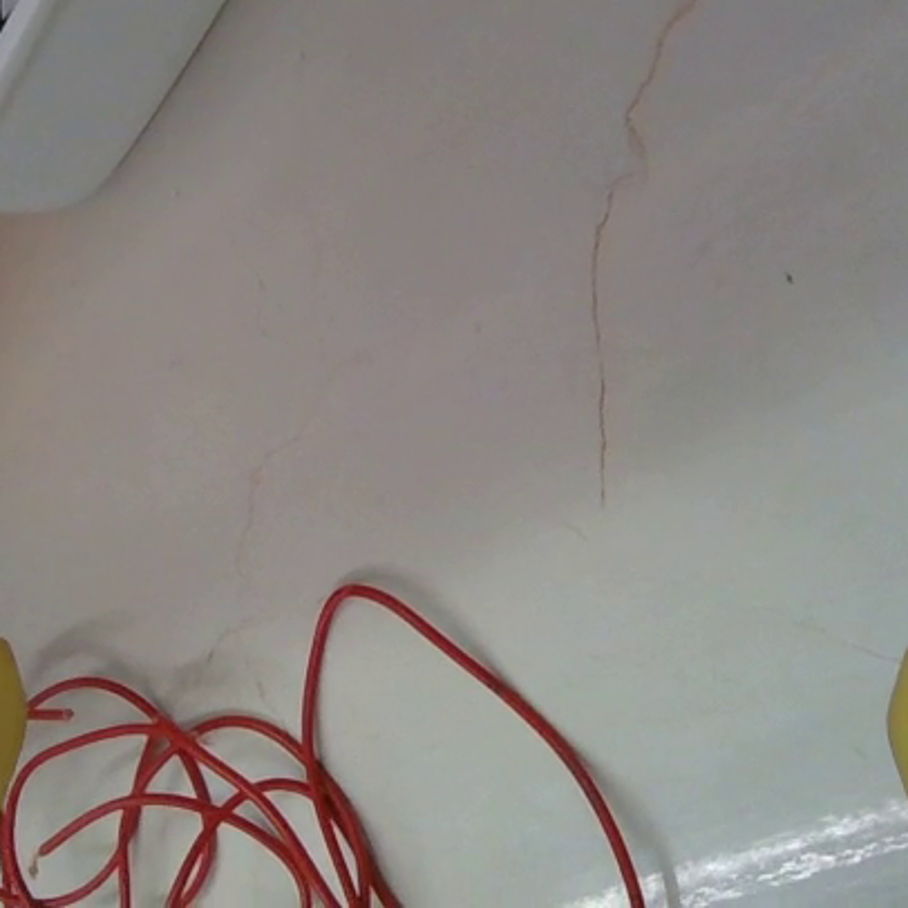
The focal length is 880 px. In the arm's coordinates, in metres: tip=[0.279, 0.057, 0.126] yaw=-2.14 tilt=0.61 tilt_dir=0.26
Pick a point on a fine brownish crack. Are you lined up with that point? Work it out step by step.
Fine brownish crack: at (596, 282)
Spot straight below the gripper: (690, 493)
Error right in the image ≈ -0.022 m
Error up in the image ≈ 0.046 m
Image right, in the arm's axes = (cos(yaw), sin(yaw)) = (cos(-2.14), sin(-2.14)) = (-0.539, -0.842)
Image up, in the arm's axes = (-sin(yaw), cos(yaw)) = (0.842, -0.539)
Move = error right × image right + error up × image up = -0.022 × (-0.539, -0.842) + 0.046 × (0.842, -0.539) = (0.051, -0.006) m
Target = tip + move = (0.279, 0.057) + (0.051, -0.006) = (0.330, 0.051) m
Length of the move = √(0.051² + (-0.006)²) = 0.051 m
Lined up (within 0.02 m)? 0.051 ≥ 0.02, so no
